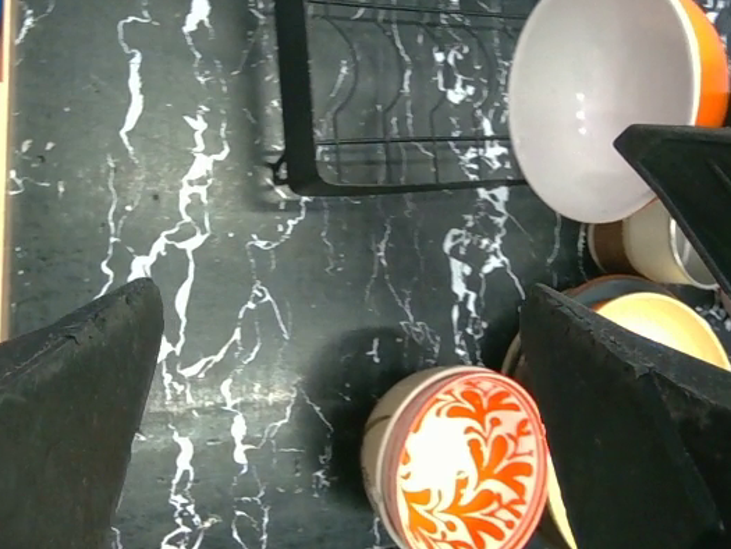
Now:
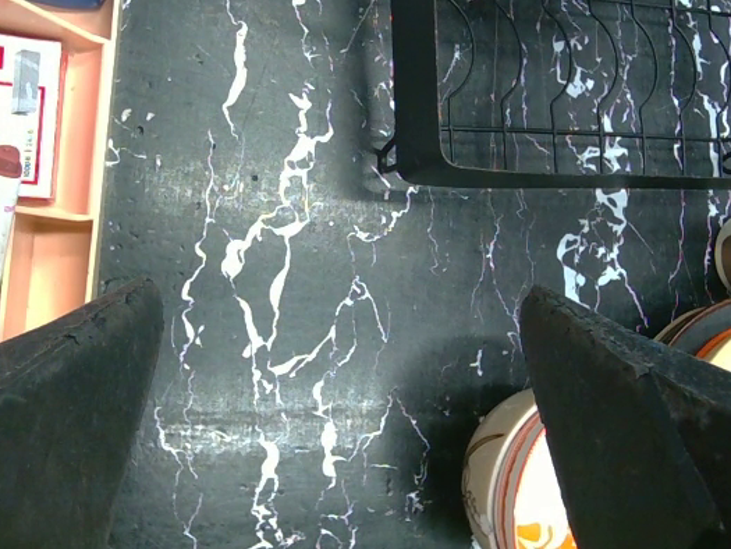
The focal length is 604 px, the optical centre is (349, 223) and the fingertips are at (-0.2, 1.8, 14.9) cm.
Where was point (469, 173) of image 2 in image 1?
[354, 187]
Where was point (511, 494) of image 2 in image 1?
[395, 467]
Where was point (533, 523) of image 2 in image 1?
[424, 489]
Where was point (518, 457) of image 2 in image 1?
[401, 435]
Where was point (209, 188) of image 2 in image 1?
[112, 210]
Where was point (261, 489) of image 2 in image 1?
[177, 481]
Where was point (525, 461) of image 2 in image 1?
[406, 438]
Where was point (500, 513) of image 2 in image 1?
[387, 483]
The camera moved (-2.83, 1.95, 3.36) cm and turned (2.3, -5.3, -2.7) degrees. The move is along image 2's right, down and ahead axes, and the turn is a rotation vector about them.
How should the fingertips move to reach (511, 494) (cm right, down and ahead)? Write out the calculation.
Same point in image 1: (395, 467)
Lens distortion: small
With the camera's turn undone = (395, 467) rotated by (-2.3, 5.3, 2.7) degrees = (441, 502)
Disparity in x = 441 - 511 = -70 px
Pixels from centre = 441 - 349 = 92 px
Depth = (focal length · move right - pixels from centre · move ahead) / disparity = (604 · (-2.83) - 92 · 3.36) / (-70) = (-1709.32 - 309.12) / (-70) = -2018.44 / (-70) = 28.8 cm
Right of the camera = (x - centre x) · depth / focal length = (511 - 349) · 28.8 / 604 = 7.7 cm
Down from the camera = (y - centre y) · depth / focal length = (494 - 223) · 28.8 / 604 = 12.9 cm
From the fingertips = (right, down, depth) - fingertips = (7.7, 12.9, 28.8) - (-0.2, 1.8, 14.9) = (7.9, 11.1, 13.9) cm
Would closing now pinch that exact spot? no
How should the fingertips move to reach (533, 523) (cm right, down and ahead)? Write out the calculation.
Same point in image 1: (424, 489)
Lens distortion: small
With the camera's turn undone = (424, 489) rotated by (-2.3, 5.3, 2.7) degrees = (470, 528)
Disparity in x = 470 - 533 = -63 px
Pixels from centre = 470 - 349 = 121 px
Depth = (focal length · move right - pixels from centre · move ahead) / disparity = (604 · (-2.83) - 121 · 3.36) / (-63) = (-1709.32 - 406.56) / (-63) = -2115.88 / (-63) = 33.6 cm
Right of the camera ≈ 10.4 cm
Down from the camera ≈ 16.8 cm
From the fingertips = (right, down, depth) - fingertips = (10.4, 16.8, 33.6) - (-0.2, 1.8, 14.9) = (10.6, 15.0, 18.7) cm
Would closing now pinch that exact spot? no
